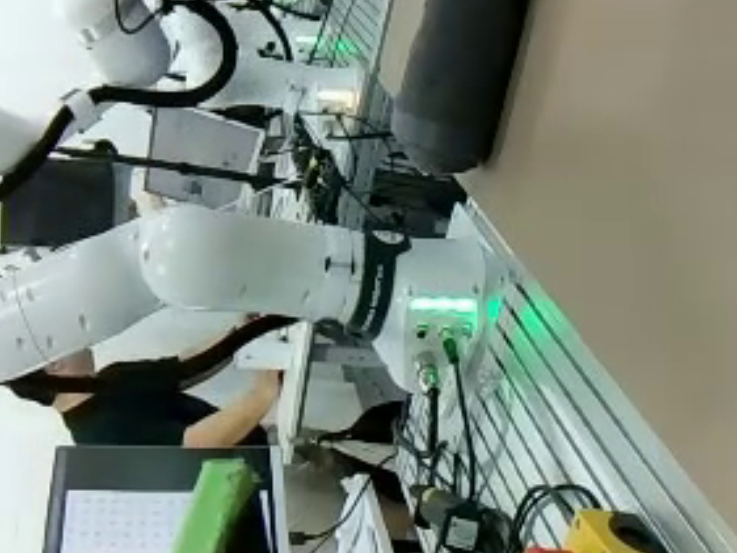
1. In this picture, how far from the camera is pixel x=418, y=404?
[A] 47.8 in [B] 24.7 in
A
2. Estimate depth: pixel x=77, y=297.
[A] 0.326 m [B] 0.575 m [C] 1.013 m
C
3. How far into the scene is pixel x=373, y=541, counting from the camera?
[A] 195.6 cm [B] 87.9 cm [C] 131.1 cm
C
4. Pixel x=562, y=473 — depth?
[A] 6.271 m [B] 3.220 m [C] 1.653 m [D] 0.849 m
D
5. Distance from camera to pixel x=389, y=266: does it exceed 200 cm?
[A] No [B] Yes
A
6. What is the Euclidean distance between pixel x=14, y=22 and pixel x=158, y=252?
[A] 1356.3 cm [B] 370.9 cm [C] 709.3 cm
B
